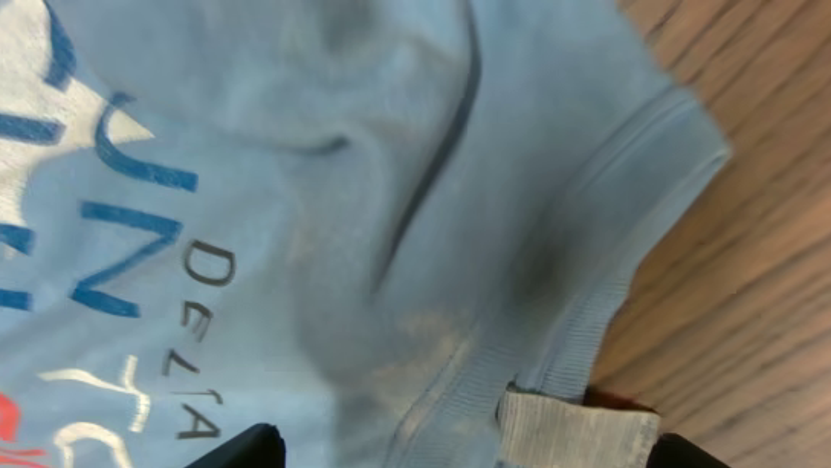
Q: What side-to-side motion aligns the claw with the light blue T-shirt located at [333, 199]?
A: Approximately 38 mm left.
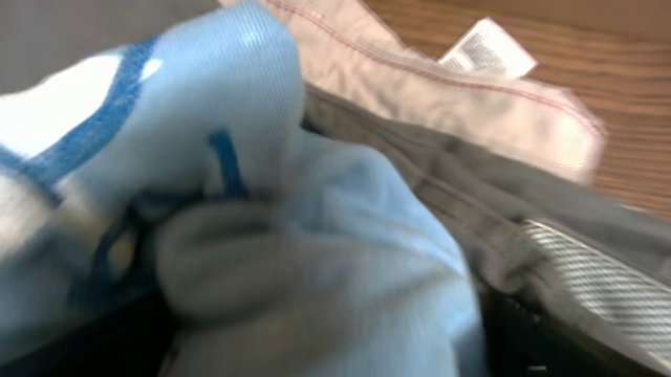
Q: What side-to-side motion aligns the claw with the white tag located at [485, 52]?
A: Approximately 80 mm right.
